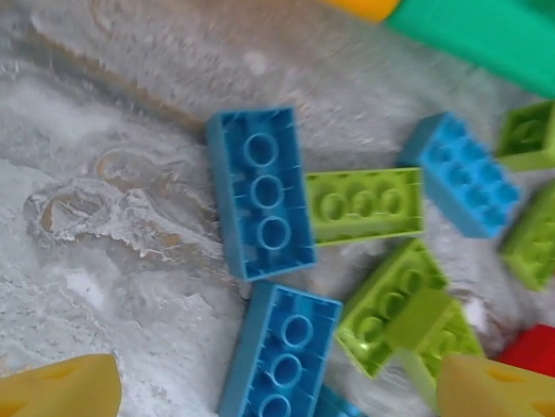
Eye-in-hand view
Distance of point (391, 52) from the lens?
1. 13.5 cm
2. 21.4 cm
2

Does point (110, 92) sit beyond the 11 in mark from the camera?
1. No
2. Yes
1

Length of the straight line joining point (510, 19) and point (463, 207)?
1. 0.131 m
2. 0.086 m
2

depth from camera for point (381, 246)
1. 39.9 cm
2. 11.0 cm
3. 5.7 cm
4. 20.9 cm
4

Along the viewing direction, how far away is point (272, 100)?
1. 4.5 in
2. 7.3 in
2

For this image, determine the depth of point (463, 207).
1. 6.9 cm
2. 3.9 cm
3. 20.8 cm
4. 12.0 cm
3

